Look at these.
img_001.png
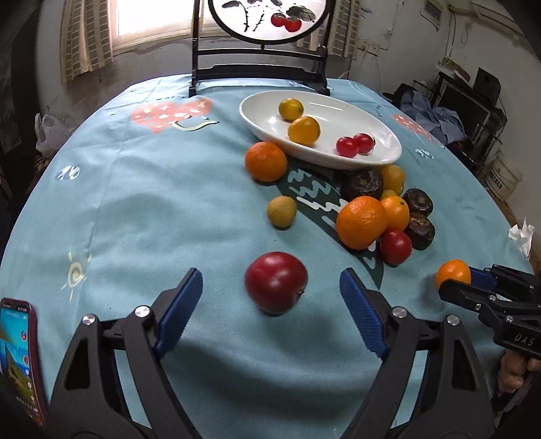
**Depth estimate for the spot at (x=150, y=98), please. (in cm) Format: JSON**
{"estimate_cm": 37.1}

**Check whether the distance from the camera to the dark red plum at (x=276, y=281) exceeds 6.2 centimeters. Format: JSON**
{"estimate": true}

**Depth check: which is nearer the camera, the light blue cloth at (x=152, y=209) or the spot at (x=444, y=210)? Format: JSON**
{"estimate": "light blue cloth at (x=152, y=209)"}

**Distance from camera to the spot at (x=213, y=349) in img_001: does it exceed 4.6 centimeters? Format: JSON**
{"estimate": true}

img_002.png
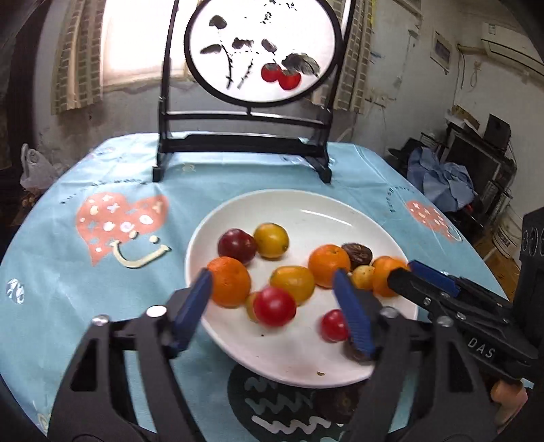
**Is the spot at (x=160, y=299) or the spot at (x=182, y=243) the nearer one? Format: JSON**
{"estimate": "spot at (x=160, y=299)"}

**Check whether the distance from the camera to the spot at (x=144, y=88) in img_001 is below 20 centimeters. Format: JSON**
{"estimate": false}

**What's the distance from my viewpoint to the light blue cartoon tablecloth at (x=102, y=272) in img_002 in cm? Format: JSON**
{"estimate_cm": 16.8}

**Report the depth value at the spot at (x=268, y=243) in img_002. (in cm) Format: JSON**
{"estimate_cm": 21.5}

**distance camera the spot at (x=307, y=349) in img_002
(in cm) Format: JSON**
{"estimate_cm": 15.3}

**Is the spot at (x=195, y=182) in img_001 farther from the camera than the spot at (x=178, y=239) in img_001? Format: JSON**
{"estimate": true}

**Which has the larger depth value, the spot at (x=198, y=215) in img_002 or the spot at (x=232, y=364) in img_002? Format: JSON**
{"estimate": "spot at (x=198, y=215) in img_002"}

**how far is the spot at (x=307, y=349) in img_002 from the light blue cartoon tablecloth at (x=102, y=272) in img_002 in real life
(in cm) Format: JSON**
{"estimate_cm": 22.6}

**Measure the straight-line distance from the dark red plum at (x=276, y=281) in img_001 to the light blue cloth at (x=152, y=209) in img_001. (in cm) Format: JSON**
{"estimate_cm": 13.5}

